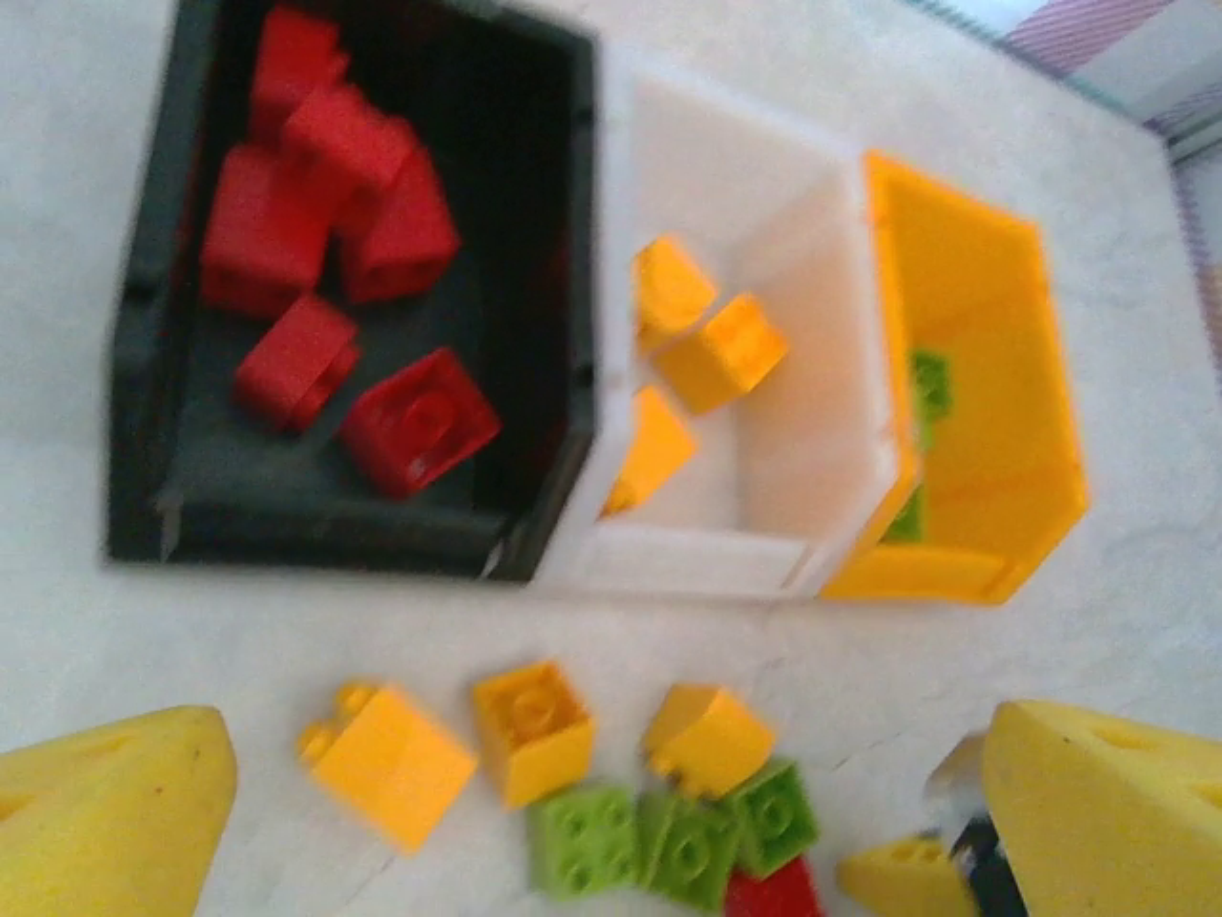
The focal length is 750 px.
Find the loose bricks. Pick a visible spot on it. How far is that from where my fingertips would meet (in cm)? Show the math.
Where the fingertips would meet: pixel (606, 744), depth ≈ 9.3 cm
Loose bricks: pixel (535, 736), depth ≈ 24.3 cm
Forward = object depth - fingertip depth = 24.3 - 9.3 = 15.0 cm
Right of the fingertips ≈ -2.2 cm
Down from the fingertips ≈ 5.4 cm
Total distance = √(forward² + right² + down²) = √(15.0² + (-2.2)² + 5.4²) = 16.1 cm
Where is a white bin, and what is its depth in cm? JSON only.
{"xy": [688, 558], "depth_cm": 26.5}
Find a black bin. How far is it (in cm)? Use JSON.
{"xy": [144, 383], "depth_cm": 16.7}
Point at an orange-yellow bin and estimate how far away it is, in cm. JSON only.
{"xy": [993, 383], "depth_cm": 36.3}
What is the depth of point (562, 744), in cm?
24.1
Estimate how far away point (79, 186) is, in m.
0.236
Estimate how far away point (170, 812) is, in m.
0.081
